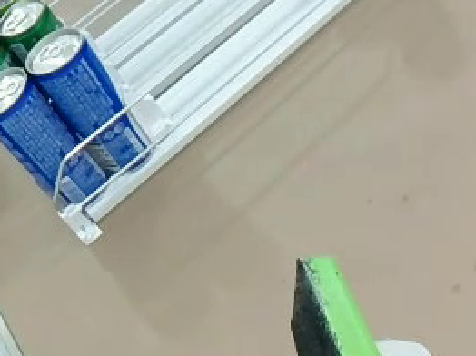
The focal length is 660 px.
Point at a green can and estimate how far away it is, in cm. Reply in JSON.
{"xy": [28, 20], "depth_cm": 56.5}
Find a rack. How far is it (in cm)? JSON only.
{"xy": [198, 20], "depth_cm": 68.3}
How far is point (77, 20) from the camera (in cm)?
80.7
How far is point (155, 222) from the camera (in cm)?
54.0
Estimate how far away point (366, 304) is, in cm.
40.9
